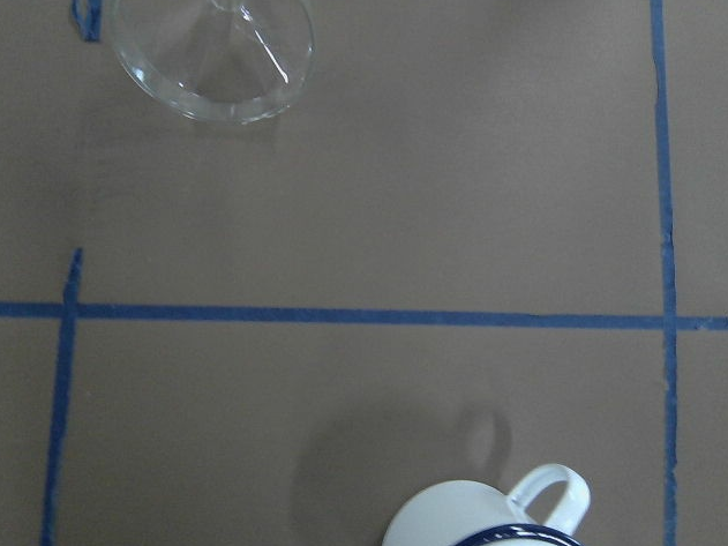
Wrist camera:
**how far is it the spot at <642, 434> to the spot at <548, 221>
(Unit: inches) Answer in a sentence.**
The 3D distance between the spot at <642, 434> and the spot at <548, 221> comes to 6.3 inches.

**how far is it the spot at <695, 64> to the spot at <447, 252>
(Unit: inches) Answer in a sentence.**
The 3D distance between the spot at <695, 64> and the spot at <447, 252> comes to 9.4 inches.

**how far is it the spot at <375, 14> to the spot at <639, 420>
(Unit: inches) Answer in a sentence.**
The 3D distance between the spot at <375, 14> and the spot at <639, 420> comes to 13.1 inches.

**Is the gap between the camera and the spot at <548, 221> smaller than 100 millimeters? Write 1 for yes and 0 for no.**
0

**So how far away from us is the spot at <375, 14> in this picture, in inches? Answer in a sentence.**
The spot at <375, 14> sits 14.5 inches from the camera.

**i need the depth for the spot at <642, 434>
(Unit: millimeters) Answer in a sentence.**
The spot at <642, 434> is at a depth of 366 millimeters.

